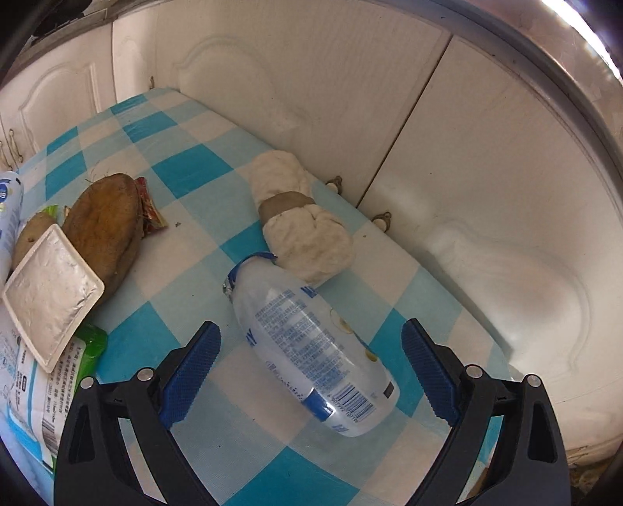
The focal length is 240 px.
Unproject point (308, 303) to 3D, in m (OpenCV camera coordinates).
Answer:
(-0.002, 0.019, 0.099)

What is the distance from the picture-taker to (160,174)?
0.161 meters

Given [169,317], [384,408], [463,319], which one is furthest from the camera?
[463,319]

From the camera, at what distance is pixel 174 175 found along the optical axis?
0.164 meters

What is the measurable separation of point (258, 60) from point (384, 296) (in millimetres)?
228

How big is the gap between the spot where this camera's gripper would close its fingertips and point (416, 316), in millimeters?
78

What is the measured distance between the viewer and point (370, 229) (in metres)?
0.185

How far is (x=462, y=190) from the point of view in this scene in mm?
136

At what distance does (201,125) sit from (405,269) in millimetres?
244

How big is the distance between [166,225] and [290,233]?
0.288 feet

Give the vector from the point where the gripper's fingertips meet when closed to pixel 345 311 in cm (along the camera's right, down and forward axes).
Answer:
(1.9, -0.4, 1.5)

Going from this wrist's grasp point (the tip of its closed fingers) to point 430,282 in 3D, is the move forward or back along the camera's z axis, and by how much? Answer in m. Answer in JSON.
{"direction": "forward", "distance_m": 0.046}

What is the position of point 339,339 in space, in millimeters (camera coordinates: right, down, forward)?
(11, 33, 93)

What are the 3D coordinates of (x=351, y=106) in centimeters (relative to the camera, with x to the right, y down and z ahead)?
(2.8, -11.1, 14.8)

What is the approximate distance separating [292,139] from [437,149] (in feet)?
0.421

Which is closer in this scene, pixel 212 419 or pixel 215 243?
pixel 212 419

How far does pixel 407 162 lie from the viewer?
152mm

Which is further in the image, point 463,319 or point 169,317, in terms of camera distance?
point 463,319

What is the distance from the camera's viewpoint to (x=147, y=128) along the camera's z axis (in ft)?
0.619

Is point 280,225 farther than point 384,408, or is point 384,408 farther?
point 280,225

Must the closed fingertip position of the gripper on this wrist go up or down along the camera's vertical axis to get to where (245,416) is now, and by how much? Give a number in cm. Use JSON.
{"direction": "down", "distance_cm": 4.3}

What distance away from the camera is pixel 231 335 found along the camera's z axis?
119mm

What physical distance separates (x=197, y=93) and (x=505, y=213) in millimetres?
350

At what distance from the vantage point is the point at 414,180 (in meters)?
0.157

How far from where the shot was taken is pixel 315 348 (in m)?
0.088

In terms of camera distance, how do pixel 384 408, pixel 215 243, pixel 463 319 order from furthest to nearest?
pixel 463 319 > pixel 215 243 > pixel 384 408

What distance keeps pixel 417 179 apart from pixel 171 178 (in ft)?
0.623
